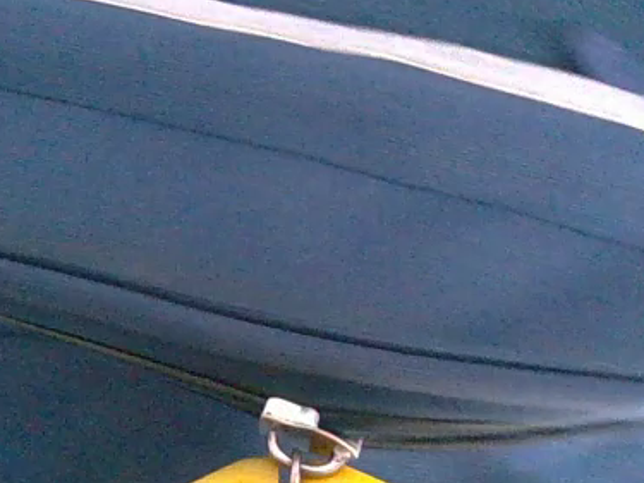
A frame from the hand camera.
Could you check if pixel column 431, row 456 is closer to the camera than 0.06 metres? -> no
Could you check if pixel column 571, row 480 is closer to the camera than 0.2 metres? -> yes
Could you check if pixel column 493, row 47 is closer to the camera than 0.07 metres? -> no
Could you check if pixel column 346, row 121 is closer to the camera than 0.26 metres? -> yes
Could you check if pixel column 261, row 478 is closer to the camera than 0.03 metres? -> no
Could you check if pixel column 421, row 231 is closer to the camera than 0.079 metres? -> no
